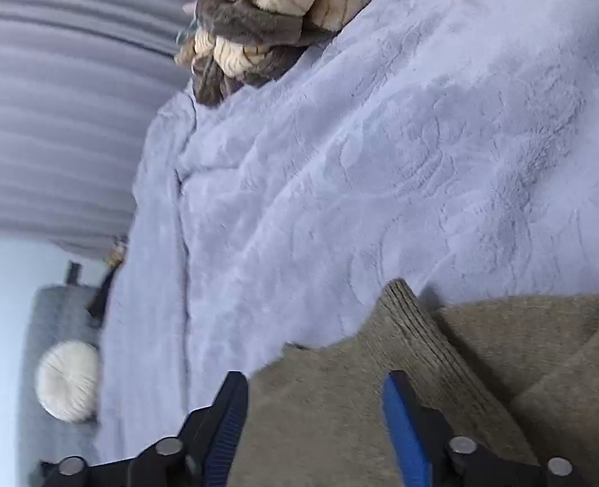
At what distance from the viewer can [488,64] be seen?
0.12 m

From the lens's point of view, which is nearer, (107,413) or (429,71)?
(429,71)

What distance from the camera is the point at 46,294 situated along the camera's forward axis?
4.844 feet

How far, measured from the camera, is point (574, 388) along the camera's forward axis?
8.4cm

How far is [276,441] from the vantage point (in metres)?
0.22

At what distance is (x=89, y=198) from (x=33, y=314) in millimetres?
703

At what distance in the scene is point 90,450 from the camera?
100.6cm

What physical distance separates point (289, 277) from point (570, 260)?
17.8 cm

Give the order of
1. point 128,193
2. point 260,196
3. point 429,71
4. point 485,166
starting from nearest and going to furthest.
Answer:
point 485,166
point 429,71
point 260,196
point 128,193

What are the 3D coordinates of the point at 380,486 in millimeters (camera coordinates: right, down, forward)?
(42, 124, 141)

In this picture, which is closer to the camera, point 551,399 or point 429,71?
point 551,399

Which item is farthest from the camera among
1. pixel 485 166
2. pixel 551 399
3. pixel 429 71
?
pixel 429 71

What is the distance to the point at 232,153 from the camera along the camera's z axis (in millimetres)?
421

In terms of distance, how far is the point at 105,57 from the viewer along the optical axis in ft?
3.80

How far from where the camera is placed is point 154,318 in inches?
23.82

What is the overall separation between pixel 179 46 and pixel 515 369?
1.56 meters

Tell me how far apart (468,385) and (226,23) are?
0.35m

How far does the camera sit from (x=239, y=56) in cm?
37.8

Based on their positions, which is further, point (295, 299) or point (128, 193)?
point (128, 193)

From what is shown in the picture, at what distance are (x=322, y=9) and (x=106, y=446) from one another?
1324 mm

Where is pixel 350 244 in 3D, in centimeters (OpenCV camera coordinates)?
(2.9, 0.1, 19.3)

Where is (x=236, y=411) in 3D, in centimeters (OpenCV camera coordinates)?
(-2.0, 5.2, 9.6)

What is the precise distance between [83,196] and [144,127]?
56.7 centimetres
